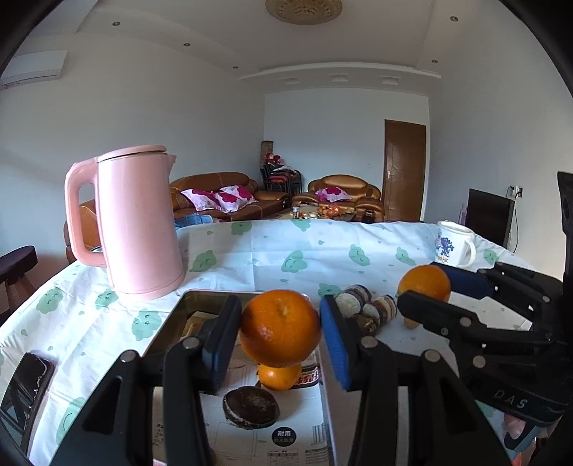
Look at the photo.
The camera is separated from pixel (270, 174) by 4187 millimetres.
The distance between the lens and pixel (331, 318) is 96 millimetres.
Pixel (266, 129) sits 4421 millimetres from the camera.
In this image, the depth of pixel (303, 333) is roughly 103 millimetres.
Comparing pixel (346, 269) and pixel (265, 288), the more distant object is pixel (346, 269).
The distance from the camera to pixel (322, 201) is 3406 millimetres.
